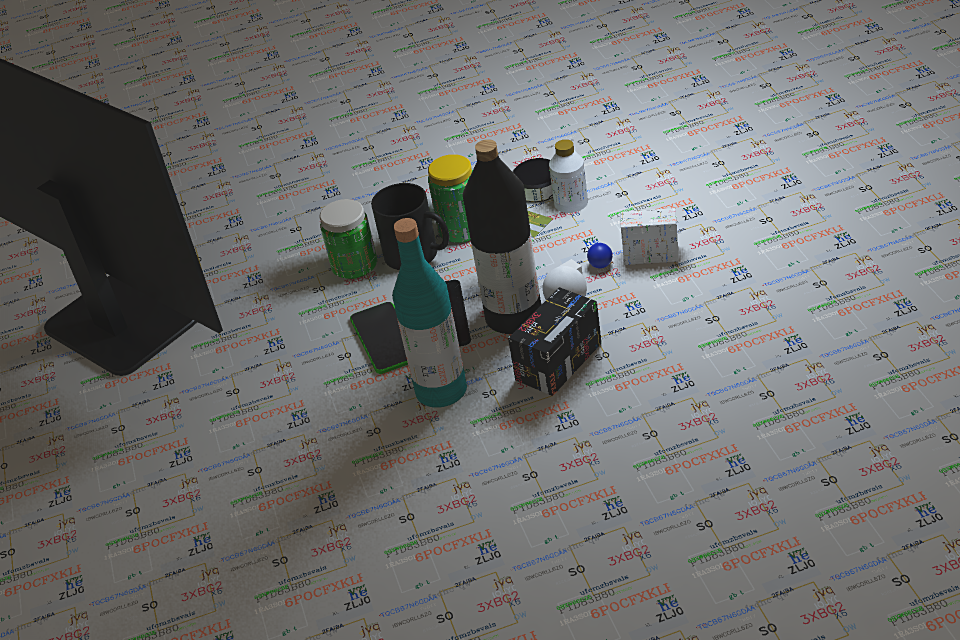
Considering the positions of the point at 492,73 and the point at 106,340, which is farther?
the point at 492,73

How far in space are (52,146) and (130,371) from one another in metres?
0.365

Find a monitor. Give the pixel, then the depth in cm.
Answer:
(100, 220), 205.2 cm

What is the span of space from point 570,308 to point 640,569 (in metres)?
0.421

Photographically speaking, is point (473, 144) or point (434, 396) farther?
point (473, 144)

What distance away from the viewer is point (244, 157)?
8.426 ft

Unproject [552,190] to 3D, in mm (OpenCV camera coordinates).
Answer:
(119, -212, 2307)

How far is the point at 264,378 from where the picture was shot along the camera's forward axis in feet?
6.918

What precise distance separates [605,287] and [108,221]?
2.445 feet

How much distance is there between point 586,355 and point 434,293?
27.5cm

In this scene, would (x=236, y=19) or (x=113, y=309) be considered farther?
(x=236, y=19)

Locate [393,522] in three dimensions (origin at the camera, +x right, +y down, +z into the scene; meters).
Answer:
(-0.114, 0.268, 1.860)

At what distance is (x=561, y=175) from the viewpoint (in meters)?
2.261

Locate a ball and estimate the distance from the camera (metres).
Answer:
(599,255), 2.164 metres

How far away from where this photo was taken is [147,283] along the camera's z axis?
207.6 centimetres

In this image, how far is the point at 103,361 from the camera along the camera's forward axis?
2175 mm

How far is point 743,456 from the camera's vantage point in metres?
1.861

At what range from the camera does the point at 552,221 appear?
2.298 meters

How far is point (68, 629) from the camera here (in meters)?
1.801
